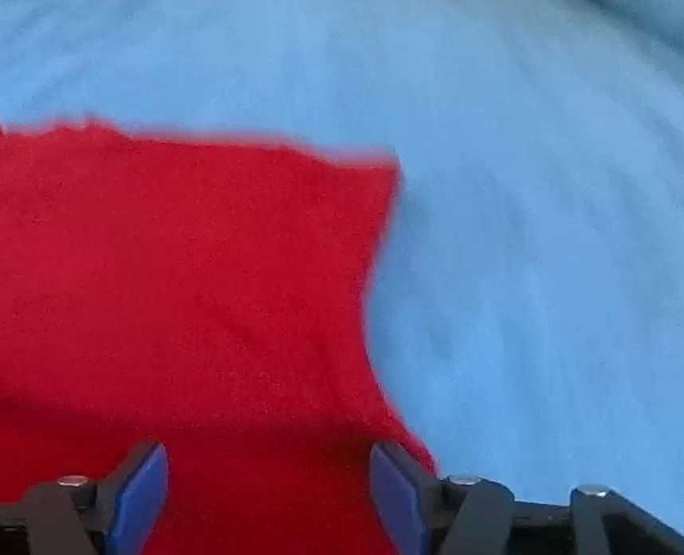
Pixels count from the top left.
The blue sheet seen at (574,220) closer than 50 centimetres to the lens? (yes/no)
Yes
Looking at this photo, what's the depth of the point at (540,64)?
The camera is 47.5 centimetres from the point at (540,64).
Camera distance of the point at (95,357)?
Looks like 16.4 centimetres.
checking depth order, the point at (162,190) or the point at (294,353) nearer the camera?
The point at (294,353) is in front.
